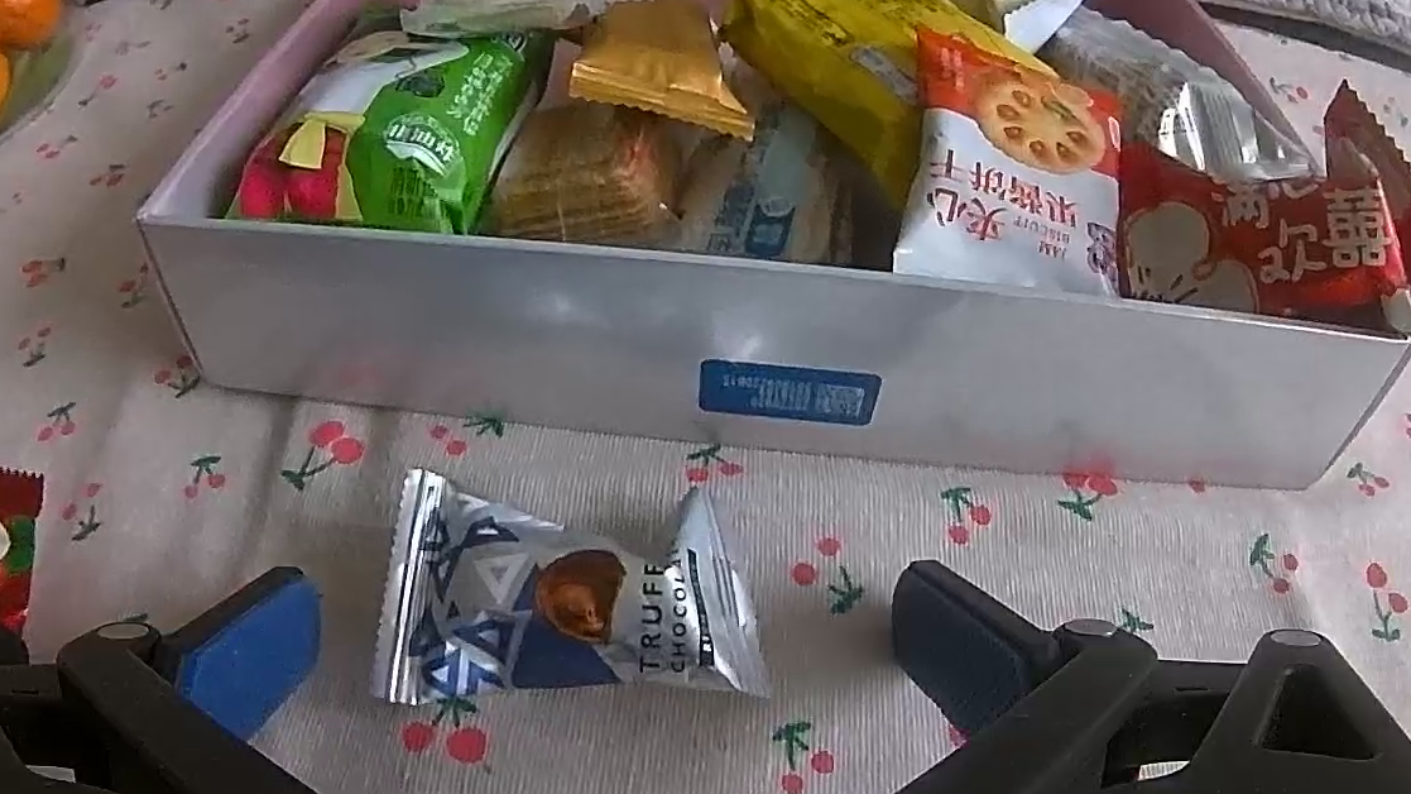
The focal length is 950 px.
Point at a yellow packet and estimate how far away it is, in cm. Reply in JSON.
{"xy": [835, 57], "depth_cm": 19.9}
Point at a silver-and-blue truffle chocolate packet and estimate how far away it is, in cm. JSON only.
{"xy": [569, 592], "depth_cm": 13.6}
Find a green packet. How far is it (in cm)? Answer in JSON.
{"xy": [418, 133], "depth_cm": 18.1}
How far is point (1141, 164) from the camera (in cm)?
17.0
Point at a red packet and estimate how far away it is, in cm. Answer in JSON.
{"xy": [1262, 232], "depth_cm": 14.3}
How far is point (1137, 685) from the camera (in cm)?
7.4
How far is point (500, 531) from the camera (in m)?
0.145
